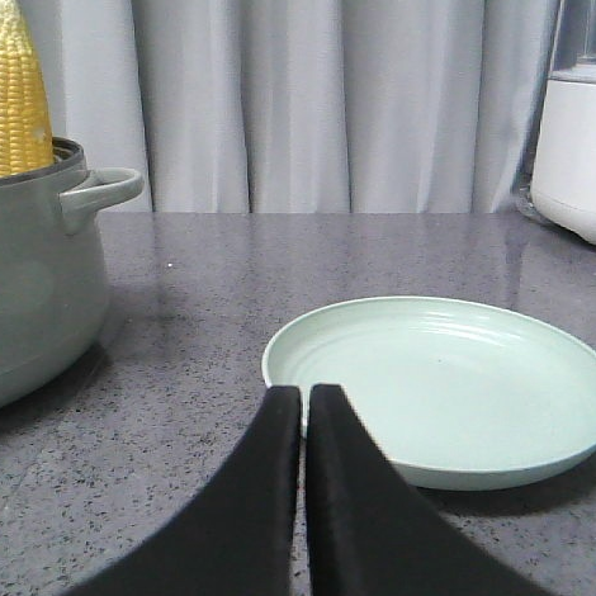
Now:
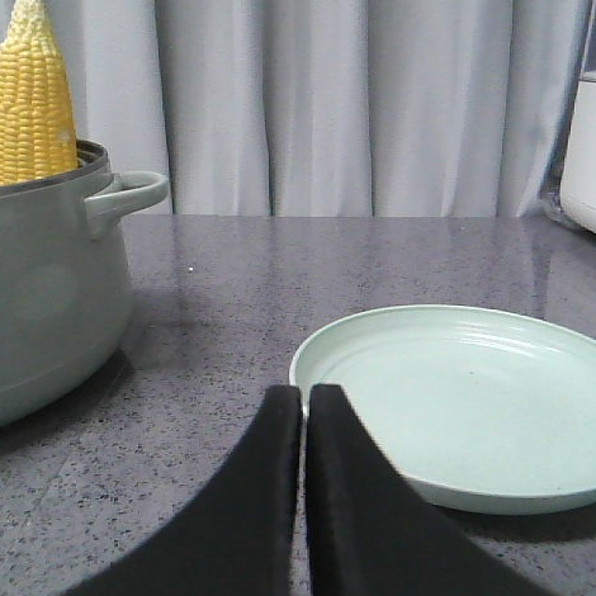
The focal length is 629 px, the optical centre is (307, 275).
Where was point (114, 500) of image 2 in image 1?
[90, 484]
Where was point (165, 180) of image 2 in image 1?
[140, 176]
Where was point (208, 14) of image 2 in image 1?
[185, 14]
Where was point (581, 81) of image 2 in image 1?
[550, 80]
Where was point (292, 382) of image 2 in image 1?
[265, 372]
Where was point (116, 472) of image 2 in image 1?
[92, 458]
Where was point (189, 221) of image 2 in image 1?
[168, 218]
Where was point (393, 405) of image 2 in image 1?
[363, 391]
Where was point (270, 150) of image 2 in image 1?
[249, 148]
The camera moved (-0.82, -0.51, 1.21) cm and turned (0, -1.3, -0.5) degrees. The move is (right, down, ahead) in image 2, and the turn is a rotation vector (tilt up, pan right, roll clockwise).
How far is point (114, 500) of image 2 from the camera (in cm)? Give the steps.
Same point in image 1: (90, 484)
Lens distortion: small
Without the rotation = (90, 484) rotated by (0, 1.3, 0.5) degrees = (104, 481)
Parallax in y = 481 - 500 = -19 px
Pixels from centre = 481 - 275 = 206 px
Depth = (focal length * move down - pixels from centre * move ahead) / parallax = (629 * (-0.51) - 206 * 1.21) / (-19) = (-320.79 - 249.26) / (-19) = -570.05 / (-19) = 30.0 cm
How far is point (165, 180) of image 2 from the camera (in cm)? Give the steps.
Same point in image 1: (140, 176)
Lens distortion: small
Without the rotation = (140, 176) rotated by (0, 1.3, 0.5) degrees = (156, 175)
Parallax in x = 156 - 165 = -9 px, too small to triangulate
Estimated depth: about 37.6 cm
